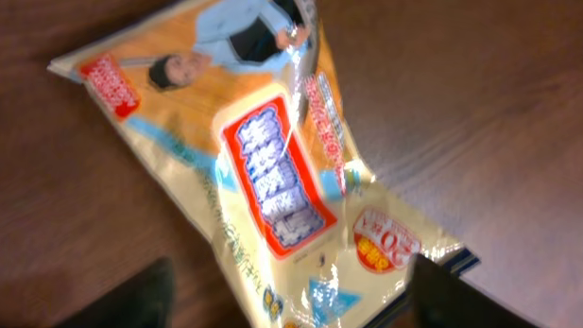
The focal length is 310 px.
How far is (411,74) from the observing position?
23.1cm

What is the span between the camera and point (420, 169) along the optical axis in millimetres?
240

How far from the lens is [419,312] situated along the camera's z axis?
0.087m

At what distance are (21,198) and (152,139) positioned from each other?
7.1cm

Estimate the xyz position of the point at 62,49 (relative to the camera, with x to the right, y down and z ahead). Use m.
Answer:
(-0.112, -0.056, 0.149)

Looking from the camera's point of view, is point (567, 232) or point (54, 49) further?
point (567, 232)

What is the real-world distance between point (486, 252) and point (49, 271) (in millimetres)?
322

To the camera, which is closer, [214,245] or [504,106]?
[214,245]

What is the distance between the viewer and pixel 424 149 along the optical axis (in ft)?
0.787

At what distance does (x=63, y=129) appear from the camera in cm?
15.1

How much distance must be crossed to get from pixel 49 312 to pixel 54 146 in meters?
0.083

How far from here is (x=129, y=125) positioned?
0.457 ft

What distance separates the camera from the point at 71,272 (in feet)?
0.509

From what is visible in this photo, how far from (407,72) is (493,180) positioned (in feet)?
0.438

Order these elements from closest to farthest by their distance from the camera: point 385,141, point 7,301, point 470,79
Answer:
point 7,301
point 385,141
point 470,79

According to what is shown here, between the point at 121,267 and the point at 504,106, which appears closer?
the point at 121,267

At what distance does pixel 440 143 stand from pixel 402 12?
0.345 feet

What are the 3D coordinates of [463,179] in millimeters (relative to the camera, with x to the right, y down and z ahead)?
(146, 13, 258)

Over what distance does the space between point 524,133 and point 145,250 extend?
0.334 meters

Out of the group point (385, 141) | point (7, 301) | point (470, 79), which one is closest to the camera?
point (7, 301)

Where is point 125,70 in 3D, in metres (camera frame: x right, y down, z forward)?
(-0.073, -0.041, 0.134)

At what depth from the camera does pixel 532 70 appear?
0.943 ft

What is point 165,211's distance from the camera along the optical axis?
0.171m
